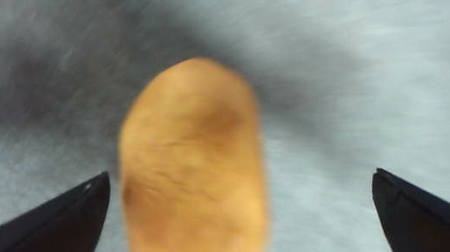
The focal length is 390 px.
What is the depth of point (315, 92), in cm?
18.4
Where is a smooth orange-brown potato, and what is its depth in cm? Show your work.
Pixel: (195, 195)
Opposite edges: (122, 190), (264, 174)
Span in the image = √((264 - 122)² + (190 - 174)²) = 143 px
Real span ≈ 5.1 cm
Distance = focal length · real span / span in the image = 390 · 5.1 / 143 = 13.9 cm
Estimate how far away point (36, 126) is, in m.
0.189
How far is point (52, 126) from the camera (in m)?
0.189
